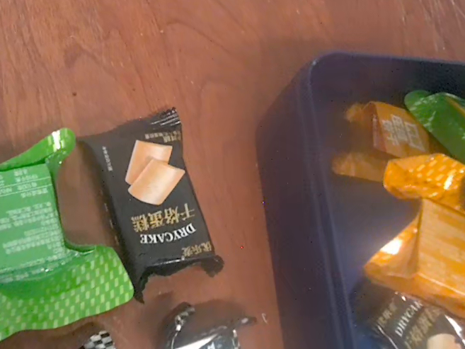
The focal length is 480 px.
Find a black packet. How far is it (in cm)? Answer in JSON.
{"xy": [161, 232], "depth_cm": 22.2}
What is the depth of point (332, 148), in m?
0.284
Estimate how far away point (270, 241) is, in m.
0.255
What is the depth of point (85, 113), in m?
0.247
